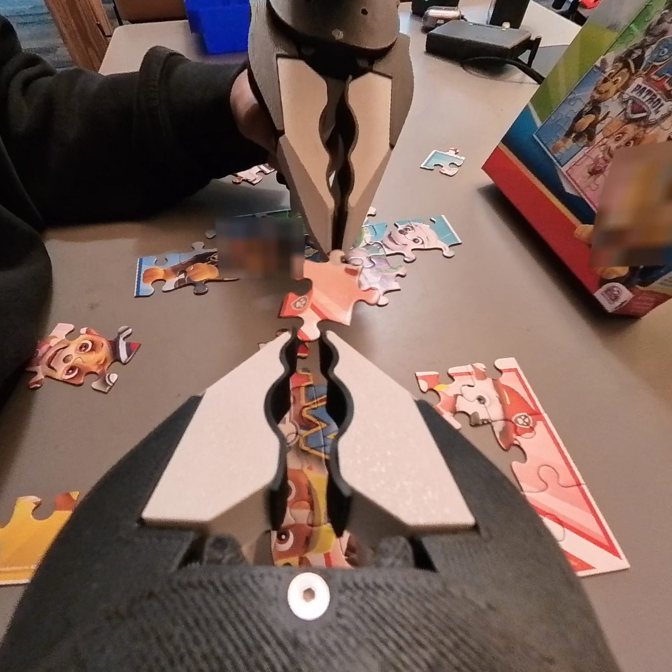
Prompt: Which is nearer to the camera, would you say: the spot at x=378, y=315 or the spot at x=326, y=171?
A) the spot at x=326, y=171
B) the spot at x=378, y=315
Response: A)

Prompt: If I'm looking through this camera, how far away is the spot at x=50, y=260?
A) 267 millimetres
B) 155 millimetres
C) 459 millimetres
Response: A)

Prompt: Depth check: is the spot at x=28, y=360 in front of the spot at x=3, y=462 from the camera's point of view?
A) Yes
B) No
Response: B)

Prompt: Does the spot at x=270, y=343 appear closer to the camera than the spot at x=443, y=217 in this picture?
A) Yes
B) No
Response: A)

